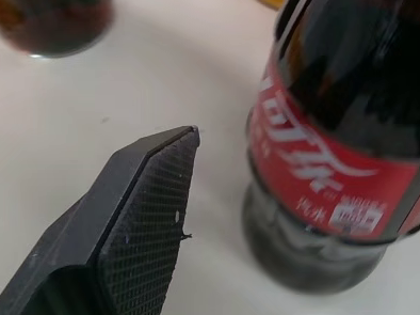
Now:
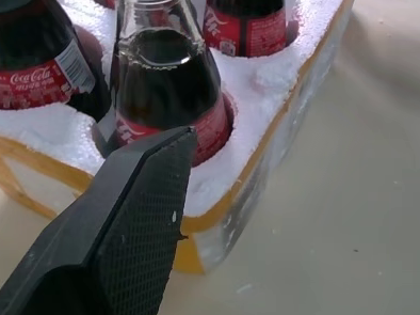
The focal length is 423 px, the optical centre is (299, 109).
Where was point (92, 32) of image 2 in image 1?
out of view
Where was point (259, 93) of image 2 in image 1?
out of view
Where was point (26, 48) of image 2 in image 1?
out of view
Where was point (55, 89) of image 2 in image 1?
out of view
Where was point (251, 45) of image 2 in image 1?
out of view
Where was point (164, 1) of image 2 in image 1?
out of view
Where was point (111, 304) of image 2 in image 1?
on the gripper
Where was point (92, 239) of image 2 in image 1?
on the gripper
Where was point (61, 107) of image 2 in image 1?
out of view
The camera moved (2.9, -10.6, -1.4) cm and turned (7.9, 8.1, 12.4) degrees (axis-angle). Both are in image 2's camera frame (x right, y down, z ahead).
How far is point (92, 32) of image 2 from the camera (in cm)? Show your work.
In image 1: out of view, so can't triangulate
Depth ~ 23.4 cm
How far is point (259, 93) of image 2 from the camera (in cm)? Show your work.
In image 1: out of view, so can't triangulate
Depth ~ 22.1 cm
